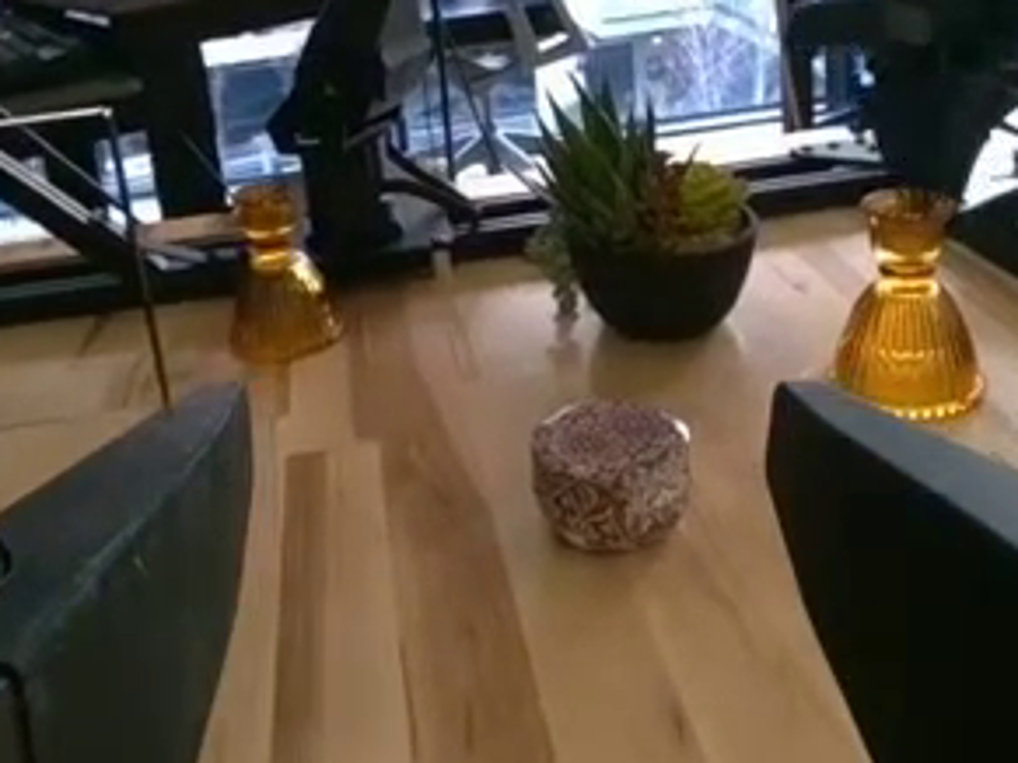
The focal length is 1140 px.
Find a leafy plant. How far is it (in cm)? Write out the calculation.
Location: (638, 204)
Edge pixels: (577, 94), (649, 250)
Apparent size = √((649 − 577)² + (250 − 94)²) = 172 px
Real size ≈ 9.1 cm
Depth = focal length × real size ÷ apparent size = 1140 × 9.1 ÷ 172 = 60.3 cm
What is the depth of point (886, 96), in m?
0.525
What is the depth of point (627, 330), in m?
0.617
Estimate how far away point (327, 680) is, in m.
0.391
